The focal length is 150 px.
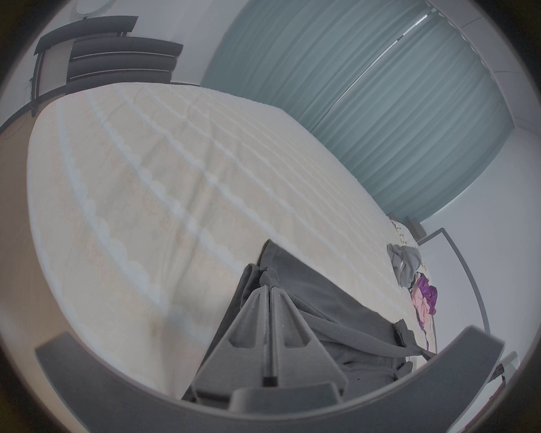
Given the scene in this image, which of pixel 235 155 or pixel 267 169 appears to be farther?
pixel 267 169

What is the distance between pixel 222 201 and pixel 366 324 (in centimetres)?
33.6

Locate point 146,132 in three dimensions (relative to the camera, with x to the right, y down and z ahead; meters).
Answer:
(-0.198, -0.134, 0.170)

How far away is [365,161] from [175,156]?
65.30 inches

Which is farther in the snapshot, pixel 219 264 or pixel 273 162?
pixel 273 162

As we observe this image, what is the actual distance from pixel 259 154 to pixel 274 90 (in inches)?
59.38

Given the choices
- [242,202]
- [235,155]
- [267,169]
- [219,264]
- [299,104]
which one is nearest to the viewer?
[219,264]

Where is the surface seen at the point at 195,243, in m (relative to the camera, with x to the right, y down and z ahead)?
(-0.078, 0.028, 0.141)

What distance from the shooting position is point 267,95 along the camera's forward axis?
4.281 ft

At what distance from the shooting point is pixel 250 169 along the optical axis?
27.3 centimetres

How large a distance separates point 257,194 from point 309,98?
153.7 centimetres

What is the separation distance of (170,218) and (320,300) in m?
0.215

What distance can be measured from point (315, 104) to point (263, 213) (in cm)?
155.0

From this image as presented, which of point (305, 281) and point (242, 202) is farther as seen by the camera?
point (242, 202)

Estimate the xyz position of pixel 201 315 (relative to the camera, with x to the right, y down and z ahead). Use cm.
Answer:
(-5.9, 8.6, 10.6)

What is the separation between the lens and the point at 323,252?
259mm

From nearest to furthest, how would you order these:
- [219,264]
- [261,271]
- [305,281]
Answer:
1. [219,264]
2. [261,271]
3. [305,281]

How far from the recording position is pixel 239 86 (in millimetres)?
1337

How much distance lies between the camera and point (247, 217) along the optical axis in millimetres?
204

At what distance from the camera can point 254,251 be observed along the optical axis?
17.9cm

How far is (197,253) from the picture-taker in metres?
0.137

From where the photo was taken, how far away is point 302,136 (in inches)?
32.02

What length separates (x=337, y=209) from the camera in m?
0.414
